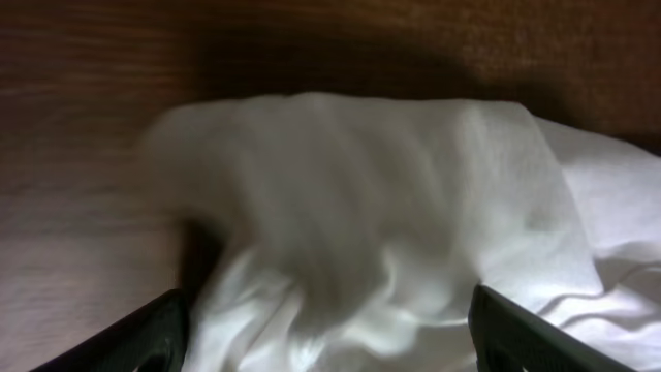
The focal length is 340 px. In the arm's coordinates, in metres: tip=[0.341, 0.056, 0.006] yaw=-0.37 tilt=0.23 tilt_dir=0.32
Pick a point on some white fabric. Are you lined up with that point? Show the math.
White fabric: pixel (388, 202)
Going straight down, the gripper lands at: (328, 305)
Offset right in the image ≈ 0.016 m
Offset up in the image ≈ 0.030 m
Image right, in the arm's axes = (cos(yaw), sin(yaw)) = (cos(-0.37), sin(-0.37)) = (0.932, -0.362)
Image up, in the arm's axes = (-sin(yaw), cos(yaw)) = (0.362, 0.932)
Move = offset right × image right + offset up × image up = 0.016 × (0.932, -0.362) + 0.030 × (0.362, 0.932) = (0.026, 0.022) m
New position = tip + move = (0.341, 0.056) + (0.026, 0.022) = (0.367, 0.078) m
Distance to move = √(0.026² + 0.022²) = 0.034 m
Lined up (within 0.02 m)? 0.034 ≥ 0.02, so no
